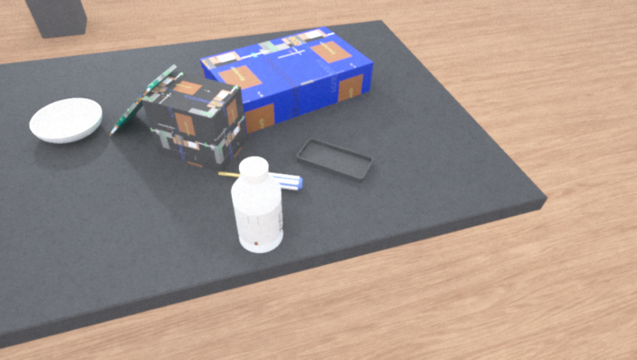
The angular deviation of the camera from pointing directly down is 45°.
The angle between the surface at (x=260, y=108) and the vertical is 0°.
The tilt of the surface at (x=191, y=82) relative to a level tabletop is 0°.
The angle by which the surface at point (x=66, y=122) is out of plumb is 90°.
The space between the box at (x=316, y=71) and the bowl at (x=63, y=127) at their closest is 175 mm.
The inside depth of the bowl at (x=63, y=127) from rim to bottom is 21 mm.
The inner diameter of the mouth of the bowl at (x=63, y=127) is 95 mm.
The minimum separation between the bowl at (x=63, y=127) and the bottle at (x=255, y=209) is 295 mm.
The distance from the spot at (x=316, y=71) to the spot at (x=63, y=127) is 412 mm.
